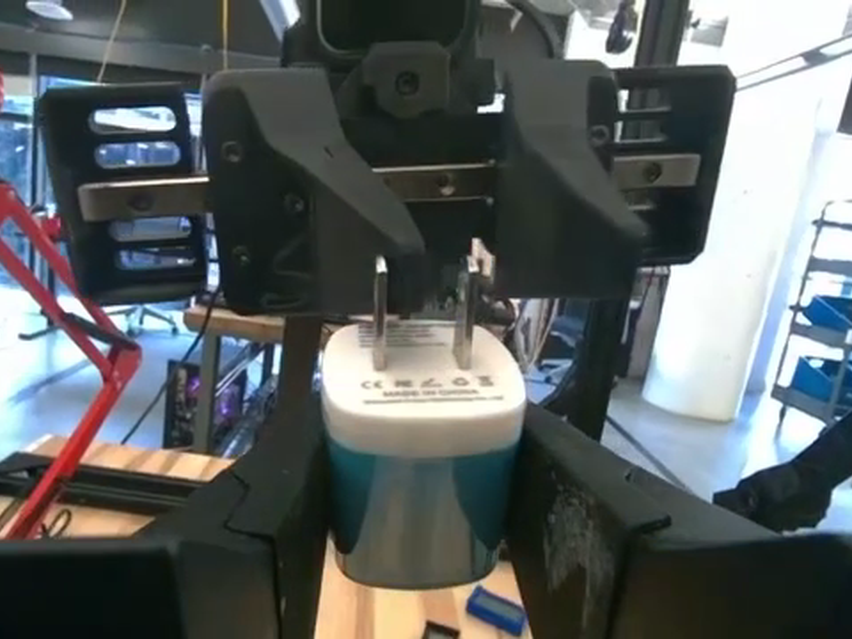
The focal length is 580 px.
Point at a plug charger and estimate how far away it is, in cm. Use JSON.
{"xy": [421, 426], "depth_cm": 8.2}
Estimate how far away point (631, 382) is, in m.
5.18
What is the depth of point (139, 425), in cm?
313.6
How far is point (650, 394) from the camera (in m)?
4.67
